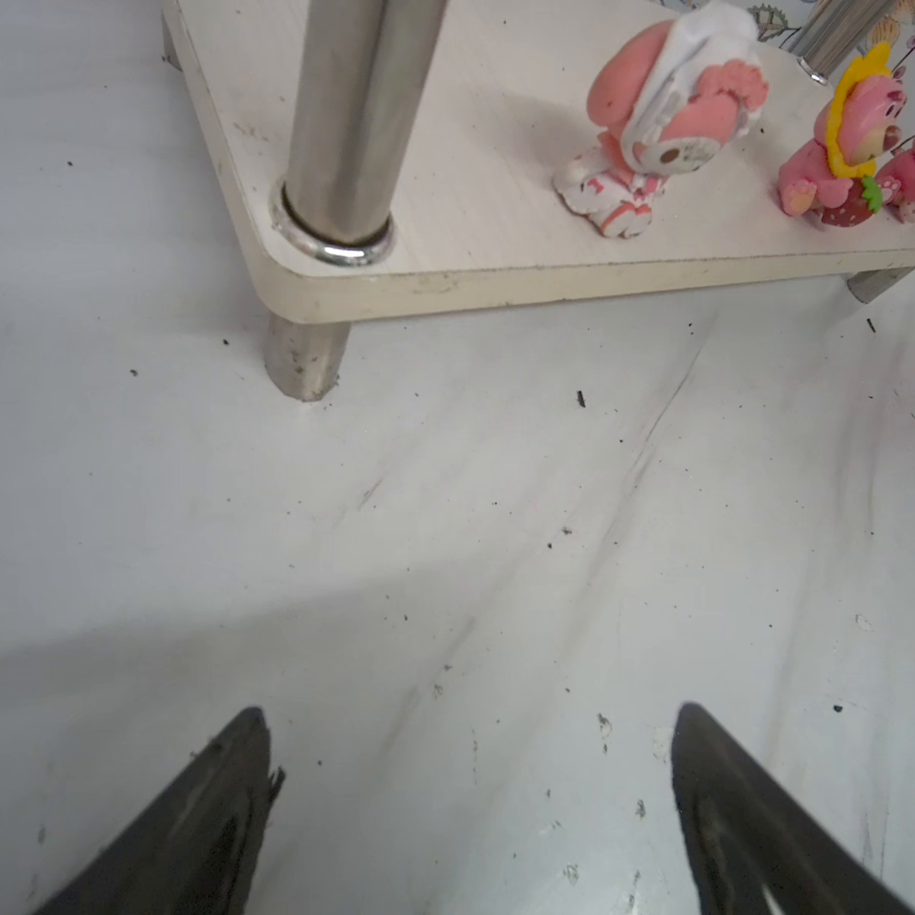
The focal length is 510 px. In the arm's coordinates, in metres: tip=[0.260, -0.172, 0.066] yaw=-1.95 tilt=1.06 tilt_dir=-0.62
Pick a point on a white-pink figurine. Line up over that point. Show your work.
White-pink figurine: pixel (676, 97)
Where the gripper would land: (385, 754)
Error right in the picture: about 0.038 m
Error up in the picture: about 0.137 m
Picture right, in the arm's axes = (cos(yaw), sin(yaw)) = (cos(-1.95), sin(-1.95)) = (-0.370, -0.929)
Picture up, in the arm's axes = (-sin(yaw), cos(yaw)) = (0.929, -0.370)
Move = error right * picture right + error up * picture up = 0.038 * (-0.370, -0.929) + 0.137 * (0.929, -0.370) = (0.113, -0.086) m
Goal = tip + move = (0.260, -0.172) + (0.113, -0.086) = (0.373, -0.258) m
Distance to move = sqrt(0.113^2 + (-0.086)^2) = 0.142 m
Lined up already (within 0.02 m)? 0.142 >= 0.02, so no
